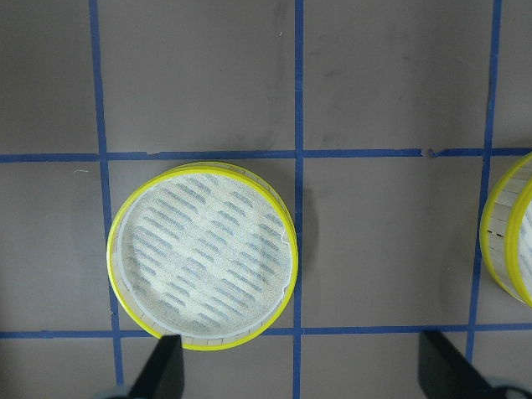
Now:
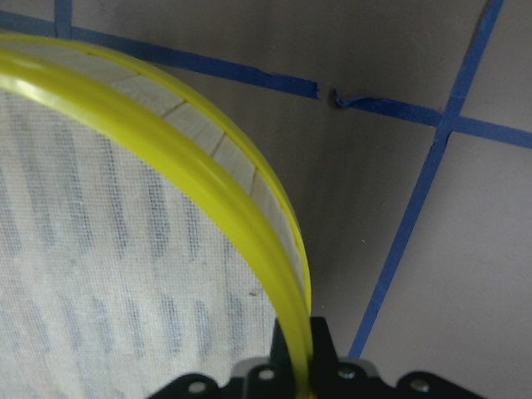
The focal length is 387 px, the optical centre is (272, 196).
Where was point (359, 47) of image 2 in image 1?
[436, 128]
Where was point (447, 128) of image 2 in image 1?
[487, 155]
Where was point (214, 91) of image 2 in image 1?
[372, 164]
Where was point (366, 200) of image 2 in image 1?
[458, 200]
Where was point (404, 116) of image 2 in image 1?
[465, 154]
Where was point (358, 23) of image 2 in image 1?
[433, 118]
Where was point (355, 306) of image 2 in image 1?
[467, 264]
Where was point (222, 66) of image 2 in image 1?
[374, 151]
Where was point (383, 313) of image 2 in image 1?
[484, 265]
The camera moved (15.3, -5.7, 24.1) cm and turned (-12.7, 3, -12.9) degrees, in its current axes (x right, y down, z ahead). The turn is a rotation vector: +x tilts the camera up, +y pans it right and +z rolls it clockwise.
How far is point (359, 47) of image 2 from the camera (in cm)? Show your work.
Match in image 1: (436, 128)
Lens distortion: small
Without the rotation = (436, 128) rotated by (12.7, -3, 12.9) degrees = (442, 76)
Disparity in x = 442 - 359 = 83 px
Pixels from centre = 442 - 272 = 170 px
Depth = (focal length · move right - pixels from centre · move ahead) / disparity = (387 · 15.3 - 170 · 24.1) / 83 = (5921.1 - 4097) / 83 = 1824.1 / 83 = 22.0 cm
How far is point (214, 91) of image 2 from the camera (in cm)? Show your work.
Match in image 1: (372, 164)
Lens distortion: small
Without the rotation = (372, 164) rotated by (12.7, -3, 12.9) degrees = (369, 98)
Disparity in x = 369 - 214 = 155 px
Pixels from centre = 369 - 272 = 97 px
Depth = (focal length · move right - pixels from centre · move ahead) / disparity = (387 · 15.3 - 97 · 24.1) / 155 = (5921.1 - 2337.7) / 155 = 3583.4 / 155 = 23.1 cm
